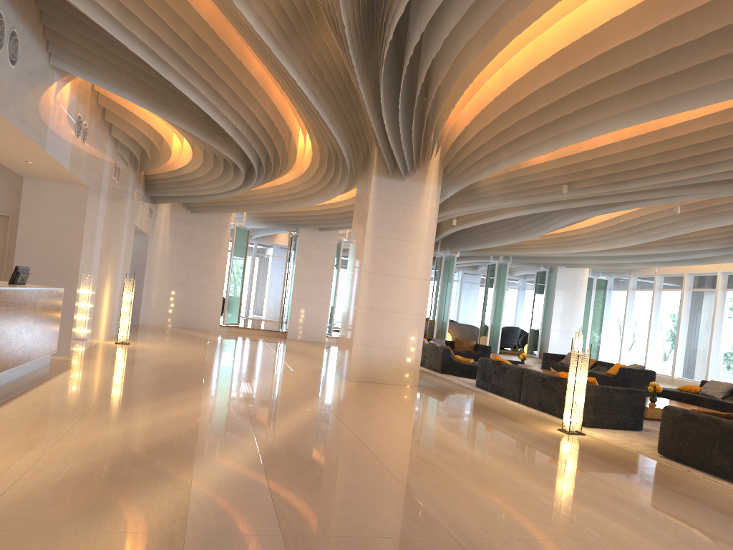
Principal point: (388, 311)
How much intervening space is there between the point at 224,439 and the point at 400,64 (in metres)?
5.69

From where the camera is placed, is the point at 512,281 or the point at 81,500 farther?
the point at 512,281

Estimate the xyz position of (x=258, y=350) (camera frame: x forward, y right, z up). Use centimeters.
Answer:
(1460, -298, -89)

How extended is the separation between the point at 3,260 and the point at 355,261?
5.54 metres

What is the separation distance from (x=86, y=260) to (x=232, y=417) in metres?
5.18

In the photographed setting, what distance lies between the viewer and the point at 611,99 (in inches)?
264

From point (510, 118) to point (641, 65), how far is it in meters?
2.14

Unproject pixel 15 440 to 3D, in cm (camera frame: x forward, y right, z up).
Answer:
(468, -275, -95)

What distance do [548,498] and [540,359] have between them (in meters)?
18.5

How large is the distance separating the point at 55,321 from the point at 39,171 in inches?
82.0

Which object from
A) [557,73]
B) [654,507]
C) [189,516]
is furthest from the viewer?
[557,73]

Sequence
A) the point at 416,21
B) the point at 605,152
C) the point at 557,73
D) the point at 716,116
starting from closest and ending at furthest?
the point at 416,21 → the point at 557,73 → the point at 716,116 → the point at 605,152

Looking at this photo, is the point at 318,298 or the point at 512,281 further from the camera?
the point at 512,281

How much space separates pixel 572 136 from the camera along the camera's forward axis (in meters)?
7.62

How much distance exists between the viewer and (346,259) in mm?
28280

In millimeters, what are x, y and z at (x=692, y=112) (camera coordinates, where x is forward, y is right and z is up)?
(7466, 3576, 2338)

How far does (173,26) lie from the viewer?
620cm

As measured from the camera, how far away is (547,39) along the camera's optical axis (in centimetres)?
630

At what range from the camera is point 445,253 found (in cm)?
2185

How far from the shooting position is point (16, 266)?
7840 mm

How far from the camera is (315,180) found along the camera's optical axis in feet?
44.2

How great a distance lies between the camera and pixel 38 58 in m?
6.54

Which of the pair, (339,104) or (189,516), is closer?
(189,516)
